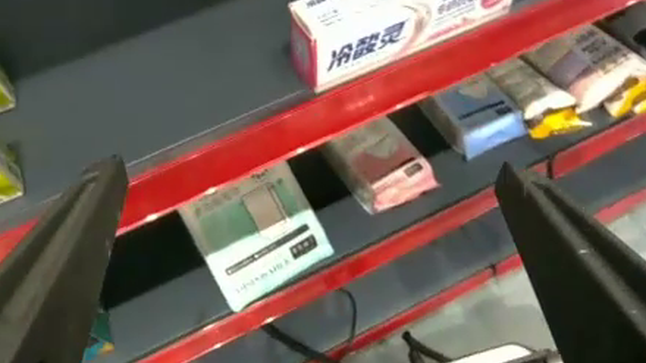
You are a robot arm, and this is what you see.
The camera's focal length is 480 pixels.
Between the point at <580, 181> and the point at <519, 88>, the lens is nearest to the point at <519, 88>.
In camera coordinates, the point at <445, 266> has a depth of 1122 millimetres.
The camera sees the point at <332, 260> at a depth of 720 millimetres.
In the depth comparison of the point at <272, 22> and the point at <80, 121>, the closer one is the point at <80, 121>.
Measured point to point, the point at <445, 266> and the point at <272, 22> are 839 millimetres apart.
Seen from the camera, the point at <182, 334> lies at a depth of 648 millimetres.
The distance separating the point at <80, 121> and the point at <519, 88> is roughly 767 millimetres.
